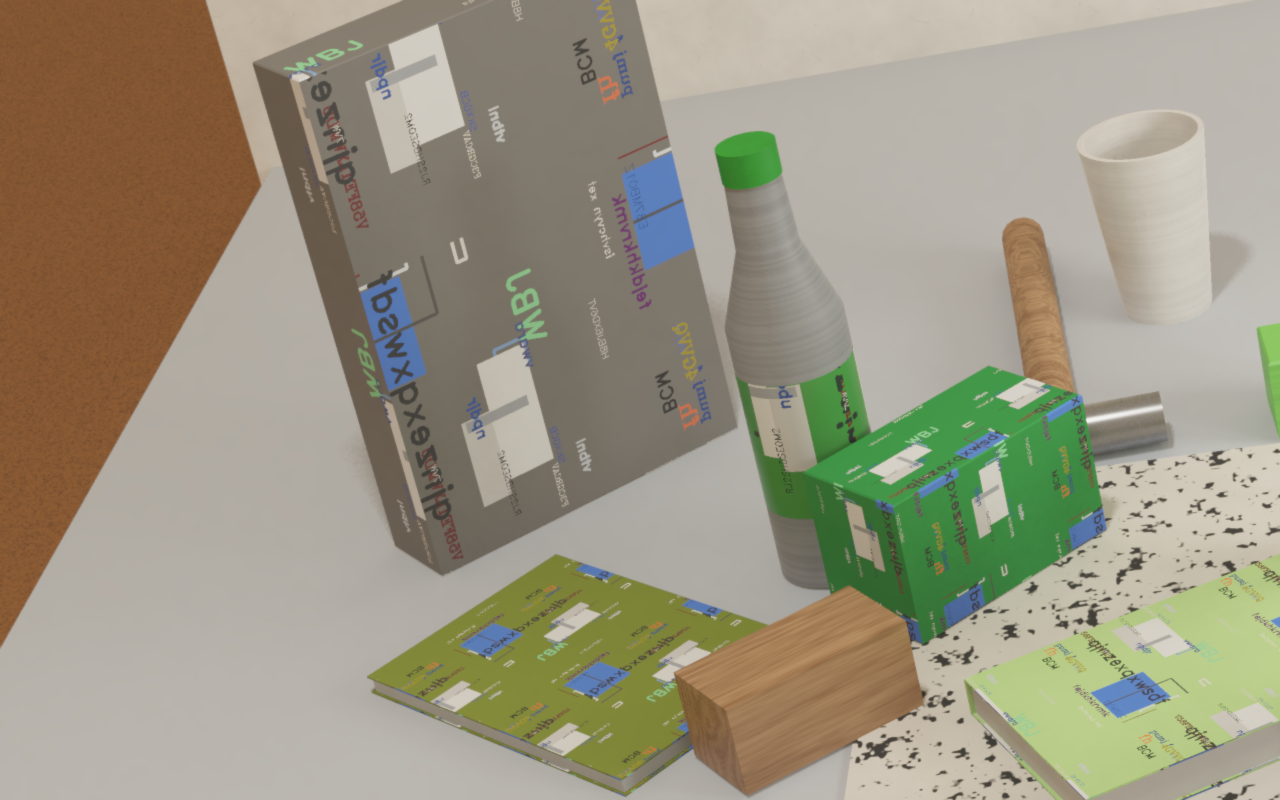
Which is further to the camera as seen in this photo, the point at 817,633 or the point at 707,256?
the point at 707,256

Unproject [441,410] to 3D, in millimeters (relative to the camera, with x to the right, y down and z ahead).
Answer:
(-105, 6, 1658)

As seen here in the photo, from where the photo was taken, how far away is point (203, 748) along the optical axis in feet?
5.182

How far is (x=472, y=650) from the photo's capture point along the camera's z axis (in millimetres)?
1586

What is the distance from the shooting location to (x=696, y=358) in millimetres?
1738

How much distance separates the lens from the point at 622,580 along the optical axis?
1617 millimetres

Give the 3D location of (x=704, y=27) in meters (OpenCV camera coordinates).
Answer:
(0.046, -0.265, 2.236)

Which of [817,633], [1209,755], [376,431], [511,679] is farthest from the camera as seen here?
[376,431]

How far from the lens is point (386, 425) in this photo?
1662mm

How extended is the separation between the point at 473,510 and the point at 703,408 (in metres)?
0.150

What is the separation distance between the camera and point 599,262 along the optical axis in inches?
66.42

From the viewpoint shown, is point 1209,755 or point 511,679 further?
point 511,679

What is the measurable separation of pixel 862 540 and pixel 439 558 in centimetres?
27.5

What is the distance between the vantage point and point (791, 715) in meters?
1.425

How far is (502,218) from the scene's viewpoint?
1.647m

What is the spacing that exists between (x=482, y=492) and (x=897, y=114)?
1.891 ft

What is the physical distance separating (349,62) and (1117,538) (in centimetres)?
45.1
